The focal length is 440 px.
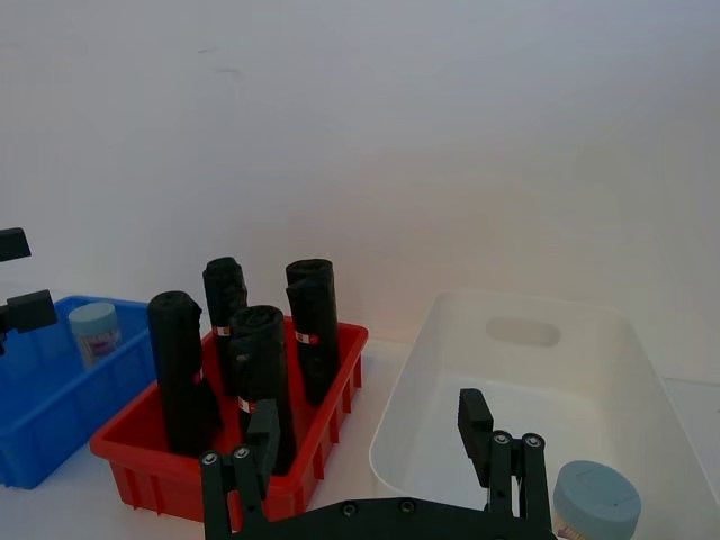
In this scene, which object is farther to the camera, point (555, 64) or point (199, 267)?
point (199, 267)

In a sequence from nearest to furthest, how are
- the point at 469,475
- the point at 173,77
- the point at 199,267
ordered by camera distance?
the point at 469,475, the point at 173,77, the point at 199,267

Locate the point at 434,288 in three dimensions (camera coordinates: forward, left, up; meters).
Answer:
(0.571, -0.098, -0.023)

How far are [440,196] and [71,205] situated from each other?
0.56 metres

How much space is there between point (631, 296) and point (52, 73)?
0.80m

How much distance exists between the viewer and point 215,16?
51.8 centimetres

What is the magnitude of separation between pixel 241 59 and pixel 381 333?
0.39 m

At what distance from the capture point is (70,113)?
619 mm

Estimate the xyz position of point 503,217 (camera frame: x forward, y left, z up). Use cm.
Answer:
(51.3, -16.8, 6.1)

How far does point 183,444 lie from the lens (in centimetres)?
40.0

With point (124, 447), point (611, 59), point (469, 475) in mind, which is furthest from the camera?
point (611, 59)

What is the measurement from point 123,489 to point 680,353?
597 mm

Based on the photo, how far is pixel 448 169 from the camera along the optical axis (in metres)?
0.51

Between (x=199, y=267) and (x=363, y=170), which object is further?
(x=199, y=267)

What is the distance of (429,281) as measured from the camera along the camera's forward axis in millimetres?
570

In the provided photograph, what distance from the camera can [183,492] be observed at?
0.34m

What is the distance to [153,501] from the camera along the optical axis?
0.35 metres

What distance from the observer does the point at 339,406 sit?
44.3 cm

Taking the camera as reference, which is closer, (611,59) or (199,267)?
(611,59)

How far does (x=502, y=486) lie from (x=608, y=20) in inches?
18.16

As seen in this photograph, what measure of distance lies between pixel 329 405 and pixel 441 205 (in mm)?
271

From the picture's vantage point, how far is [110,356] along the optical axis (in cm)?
45.9

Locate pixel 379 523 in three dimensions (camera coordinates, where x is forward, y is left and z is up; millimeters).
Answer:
(109, -5, -63)
